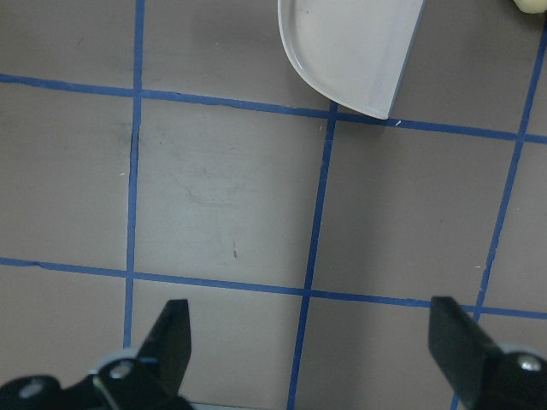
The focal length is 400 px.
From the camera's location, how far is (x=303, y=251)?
0.53 m

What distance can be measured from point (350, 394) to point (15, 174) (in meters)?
0.54

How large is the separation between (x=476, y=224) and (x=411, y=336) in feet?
0.58

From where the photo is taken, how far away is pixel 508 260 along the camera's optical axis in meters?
0.54

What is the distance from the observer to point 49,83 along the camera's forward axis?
0.48m

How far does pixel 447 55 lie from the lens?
18.81 inches

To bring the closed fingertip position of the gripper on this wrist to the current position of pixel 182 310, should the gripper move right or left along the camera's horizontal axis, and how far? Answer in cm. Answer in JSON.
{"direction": "left", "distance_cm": 4.3}

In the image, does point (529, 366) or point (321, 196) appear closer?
point (529, 366)

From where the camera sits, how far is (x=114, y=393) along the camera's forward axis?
0.286ft

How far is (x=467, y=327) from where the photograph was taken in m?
0.12

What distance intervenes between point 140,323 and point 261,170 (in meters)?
0.27

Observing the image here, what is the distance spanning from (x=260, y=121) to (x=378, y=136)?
147mm

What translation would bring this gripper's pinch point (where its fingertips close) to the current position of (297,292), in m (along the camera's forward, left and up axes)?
(0.382, -0.011, -0.082)

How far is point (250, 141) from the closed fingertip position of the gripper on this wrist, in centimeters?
36.0

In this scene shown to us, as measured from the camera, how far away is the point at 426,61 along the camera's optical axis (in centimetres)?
47.9

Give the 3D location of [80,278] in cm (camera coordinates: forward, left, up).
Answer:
(53.3, 26.6, -10.0)

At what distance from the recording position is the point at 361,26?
467mm

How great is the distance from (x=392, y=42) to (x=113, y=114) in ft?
1.14

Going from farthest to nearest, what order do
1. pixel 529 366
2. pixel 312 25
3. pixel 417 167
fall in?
pixel 417 167, pixel 312 25, pixel 529 366

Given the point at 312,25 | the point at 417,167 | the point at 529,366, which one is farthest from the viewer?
the point at 417,167

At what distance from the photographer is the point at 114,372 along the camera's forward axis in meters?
0.09

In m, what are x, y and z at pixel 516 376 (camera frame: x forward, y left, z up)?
(0.091, -0.054, -0.040)

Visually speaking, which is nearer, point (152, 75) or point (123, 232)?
point (152, 75)

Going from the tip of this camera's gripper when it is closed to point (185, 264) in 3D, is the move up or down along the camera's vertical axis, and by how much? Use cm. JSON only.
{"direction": "down", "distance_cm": 4.2}

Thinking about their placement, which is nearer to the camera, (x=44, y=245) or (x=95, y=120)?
(x=95, y=120)

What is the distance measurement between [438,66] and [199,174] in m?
0.32

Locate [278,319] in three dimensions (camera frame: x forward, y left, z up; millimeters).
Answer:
(549, 3, -158)
